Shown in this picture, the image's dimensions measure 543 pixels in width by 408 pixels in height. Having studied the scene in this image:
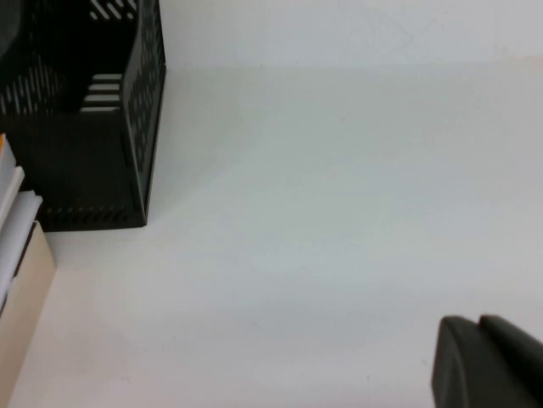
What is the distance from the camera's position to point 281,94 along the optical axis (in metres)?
0.53

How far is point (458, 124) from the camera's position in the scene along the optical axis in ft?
1.62

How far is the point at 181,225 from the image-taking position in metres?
0.38

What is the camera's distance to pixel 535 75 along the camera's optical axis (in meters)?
0.58

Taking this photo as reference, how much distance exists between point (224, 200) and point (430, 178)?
0.562 ft

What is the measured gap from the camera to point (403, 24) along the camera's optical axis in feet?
1.84

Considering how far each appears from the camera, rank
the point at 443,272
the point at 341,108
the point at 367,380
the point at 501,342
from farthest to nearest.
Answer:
the point at 341,108 > the point at 443,272 > the point at 367,380 > the point at 501,342

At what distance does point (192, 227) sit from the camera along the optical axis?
0.37 meters

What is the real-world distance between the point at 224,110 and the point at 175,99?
5.5 cm

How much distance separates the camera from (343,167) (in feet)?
1.43

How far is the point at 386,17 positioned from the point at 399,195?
24.7 cm

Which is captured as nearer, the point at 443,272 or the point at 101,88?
the point at 443,272

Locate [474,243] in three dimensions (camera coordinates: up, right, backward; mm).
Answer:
(-20, 146, -369)

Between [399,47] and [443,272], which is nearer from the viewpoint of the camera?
[443,272]

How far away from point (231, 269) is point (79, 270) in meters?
0.10

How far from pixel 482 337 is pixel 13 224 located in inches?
10.85

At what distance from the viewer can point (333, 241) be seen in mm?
366

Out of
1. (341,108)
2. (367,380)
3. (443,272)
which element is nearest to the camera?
(367,380)

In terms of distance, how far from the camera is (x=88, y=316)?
1.024 feet

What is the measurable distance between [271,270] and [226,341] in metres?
0.06

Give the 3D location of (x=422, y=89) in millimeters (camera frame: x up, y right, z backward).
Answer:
(132, 160, -544)

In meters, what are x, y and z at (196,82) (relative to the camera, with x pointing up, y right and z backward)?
(0.140, -0.078, -0.546)

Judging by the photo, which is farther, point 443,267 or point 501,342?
point 443,267
